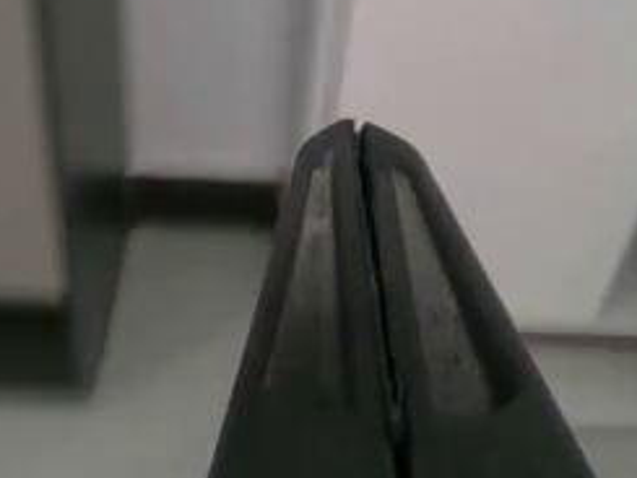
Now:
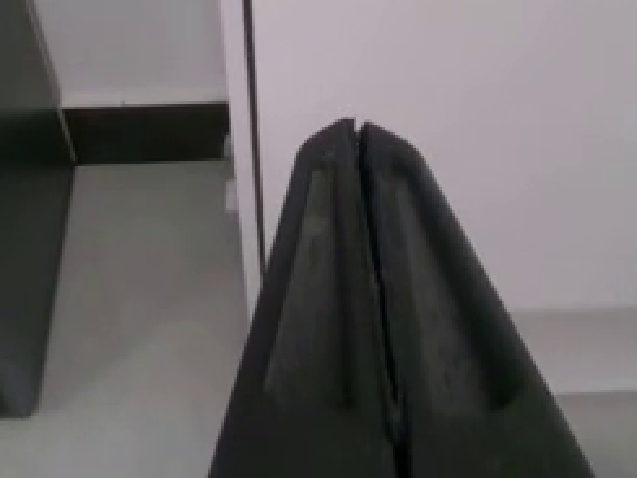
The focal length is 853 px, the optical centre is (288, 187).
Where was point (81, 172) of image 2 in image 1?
[135, 235]
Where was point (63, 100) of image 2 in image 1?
[131, 168]
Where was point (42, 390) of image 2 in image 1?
[96, 390]
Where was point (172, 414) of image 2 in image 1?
[207, 416]
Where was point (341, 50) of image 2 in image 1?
[390, 82]
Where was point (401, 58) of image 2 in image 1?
[429, 92]
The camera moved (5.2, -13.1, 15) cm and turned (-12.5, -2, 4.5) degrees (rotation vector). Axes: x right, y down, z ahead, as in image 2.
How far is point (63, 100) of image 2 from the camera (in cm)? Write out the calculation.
Same point in image 1: (131, 168)
Lens distortion: small
Corrected for the turn = (131, 168) rotated by (12.5, 2, -4.5) degrees = (149, -10)
Parallax in y = -10 - 100 = -110 px
Pixels from centre = -10 - 187 = -197 px
Depth = (focal length * move down - pixels from centre * move ahead) / parallax = (853 * (-13.1) - (-197) * 15) / (-110) = (-11174.3 - (-2955)) / (-110) = -8219.3 / (-110) = 74.7 cm
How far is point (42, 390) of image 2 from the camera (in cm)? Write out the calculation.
Same point in image 1: (96, 390)
Lens distortion: small
Corrected for the turn = (96, 390) rotated by (12.5, 2, -4.5) degrees = (141, 212)
Parallax in y = 212 - 390 = -178 px
Pixels from centre = 212 - 187 = 25 px
Depth = (focal length * move down - pixels from centre * move ahead) / parallax = (853 * (-13.1) - 25 * 15) / (-178) = (-11174.3 - 375) / (-178) = -11549.3 / (-178) = 64.9 cm
